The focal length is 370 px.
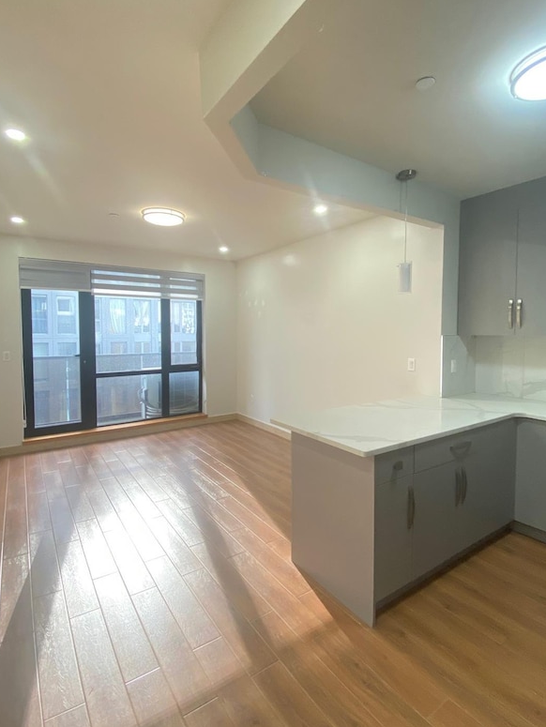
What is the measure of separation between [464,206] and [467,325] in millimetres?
983

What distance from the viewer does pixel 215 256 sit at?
18.2ft

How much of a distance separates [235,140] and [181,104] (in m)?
0.44

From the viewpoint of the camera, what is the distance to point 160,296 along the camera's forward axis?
5.37m

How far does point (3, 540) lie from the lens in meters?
2.62

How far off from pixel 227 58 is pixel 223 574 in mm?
2514

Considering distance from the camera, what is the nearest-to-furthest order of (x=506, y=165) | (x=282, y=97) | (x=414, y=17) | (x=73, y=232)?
(x=414, y=17), (x=282, y=97), (x=506, y=165), (x=73, y=232)

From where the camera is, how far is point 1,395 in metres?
4.35

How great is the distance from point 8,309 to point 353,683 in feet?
15.7

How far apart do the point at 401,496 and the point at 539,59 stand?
1975 mm

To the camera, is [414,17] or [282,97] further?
[282,97]

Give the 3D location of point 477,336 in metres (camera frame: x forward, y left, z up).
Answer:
(3.29, -1.81, 0.25)

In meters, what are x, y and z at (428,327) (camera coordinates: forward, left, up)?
(3.18, -1.33, 0.31)

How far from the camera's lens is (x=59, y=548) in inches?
99.3

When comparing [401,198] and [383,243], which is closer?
[401,198]

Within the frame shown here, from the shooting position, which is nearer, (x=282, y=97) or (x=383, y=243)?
(x=282, y=97)

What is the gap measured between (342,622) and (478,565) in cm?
102

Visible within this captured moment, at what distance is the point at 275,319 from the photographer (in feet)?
16.9

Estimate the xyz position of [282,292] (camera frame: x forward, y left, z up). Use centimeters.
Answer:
(495, -13, 96)

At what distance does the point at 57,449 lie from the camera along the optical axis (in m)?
4.66

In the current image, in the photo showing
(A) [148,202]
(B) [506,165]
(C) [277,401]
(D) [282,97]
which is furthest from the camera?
(C) [277,401]

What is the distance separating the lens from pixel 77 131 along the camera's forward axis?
2.04 metres

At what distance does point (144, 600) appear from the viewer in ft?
6.66
